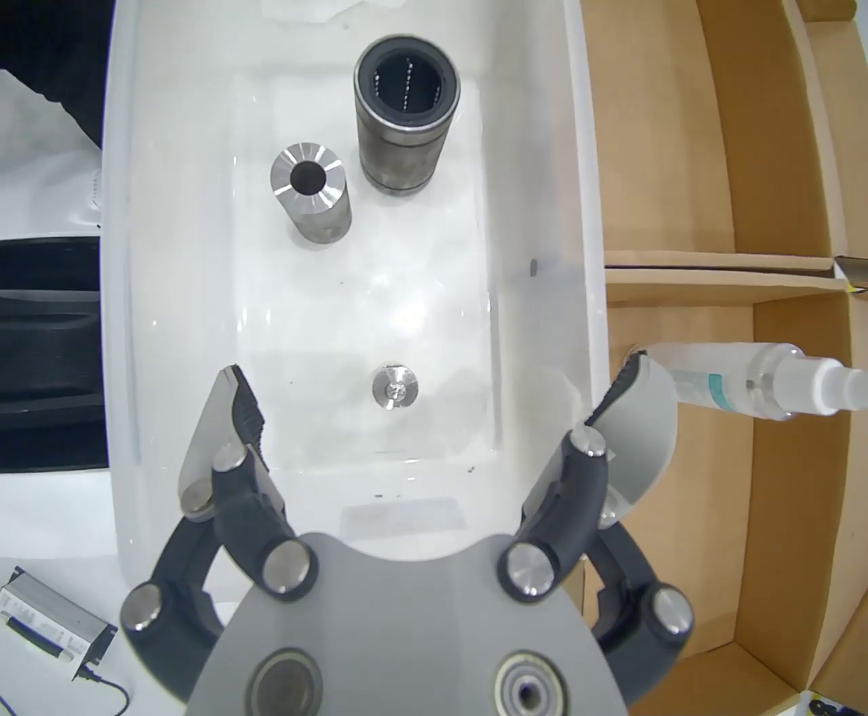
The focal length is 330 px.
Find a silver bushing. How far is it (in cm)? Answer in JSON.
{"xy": [312, 192], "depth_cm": 17.4}
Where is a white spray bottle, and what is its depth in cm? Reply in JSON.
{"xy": [746, 386], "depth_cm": 15.2}
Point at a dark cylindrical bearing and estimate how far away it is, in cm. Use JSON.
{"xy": [407, 115], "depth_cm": 15.0}
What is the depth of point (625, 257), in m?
0.167
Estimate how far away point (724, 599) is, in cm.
25.2
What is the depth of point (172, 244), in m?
0.197
